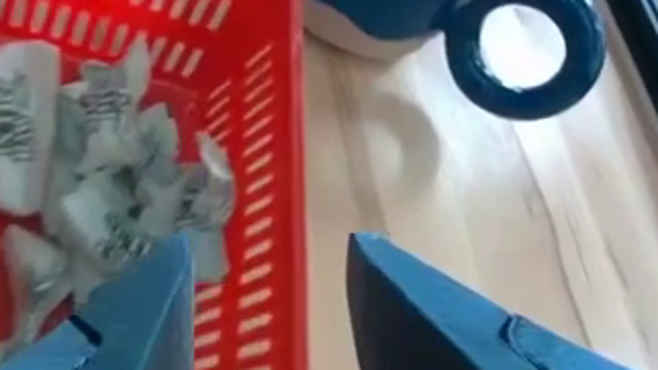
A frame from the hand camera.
Input: I want to know how far the spot at pixel (72, 356) is from the camera. Tell me briefly.
Output: I'd estimate 2.5in.
Input: please estimate depth for the spot at pixel (113, 123)
Tell me briefly.
Output: I'd say 8.0in.
Input: Which has more distance from the camera: the spot at pixel (415, 264) or the spot at pixel (571, 240)? Tell me briefly.
Output: The spot at pixel (571, 240).
Input: Which object, the spot at pixel (101, 93) or the spot at pixel (485, 76), has more distance to the camera? Tell me briefly.
Output: The spot at pixel (485, 76) is further.
Input: Measure how far the spot at pixel (485, 76) and the spot at pixel (101, 93) are from each other. Tell me briefly.
Output: approx 6.8in
Input: Camera-to-spot at pixel (219, 131) range? Tell me briefly.
Output: Around 8.9in.
